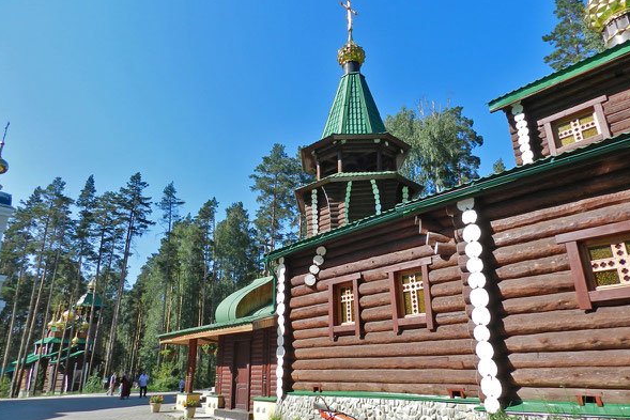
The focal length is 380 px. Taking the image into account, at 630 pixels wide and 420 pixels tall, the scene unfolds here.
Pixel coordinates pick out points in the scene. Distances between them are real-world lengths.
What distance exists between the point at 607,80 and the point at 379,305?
722 centimetres

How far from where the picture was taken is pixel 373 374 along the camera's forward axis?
8.09 meters

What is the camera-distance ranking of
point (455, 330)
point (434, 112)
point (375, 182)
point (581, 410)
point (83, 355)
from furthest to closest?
point (83, 355) → point (434, 112) → point (375, 182) → point (455, 330) → point (581, 410)

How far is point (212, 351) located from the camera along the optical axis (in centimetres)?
2694

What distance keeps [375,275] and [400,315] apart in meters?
1.07

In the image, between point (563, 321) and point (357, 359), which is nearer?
point (563, 321)

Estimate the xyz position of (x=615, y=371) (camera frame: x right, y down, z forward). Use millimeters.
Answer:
(4025, 2163, 5122)

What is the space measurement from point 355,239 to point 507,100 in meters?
5.41

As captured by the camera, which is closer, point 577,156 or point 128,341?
point 577,156

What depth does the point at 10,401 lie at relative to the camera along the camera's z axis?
23.1 metres

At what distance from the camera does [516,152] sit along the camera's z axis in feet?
31.7

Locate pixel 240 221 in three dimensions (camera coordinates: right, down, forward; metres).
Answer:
(-7.77, 1.22, 39.58)

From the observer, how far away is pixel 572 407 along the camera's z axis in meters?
5.28

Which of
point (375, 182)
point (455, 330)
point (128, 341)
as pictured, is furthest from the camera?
point (128, 341)

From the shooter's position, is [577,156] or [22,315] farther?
[22,315]

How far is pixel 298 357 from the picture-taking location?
9.90 metres

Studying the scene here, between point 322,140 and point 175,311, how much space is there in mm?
25862

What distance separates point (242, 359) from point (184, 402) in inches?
111

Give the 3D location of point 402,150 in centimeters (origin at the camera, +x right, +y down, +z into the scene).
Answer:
(371, -254, 1616)

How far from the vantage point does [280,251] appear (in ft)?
35.3

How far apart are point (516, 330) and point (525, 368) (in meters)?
0.55

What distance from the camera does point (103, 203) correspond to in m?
37.8

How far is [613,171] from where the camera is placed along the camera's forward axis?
18.6ft
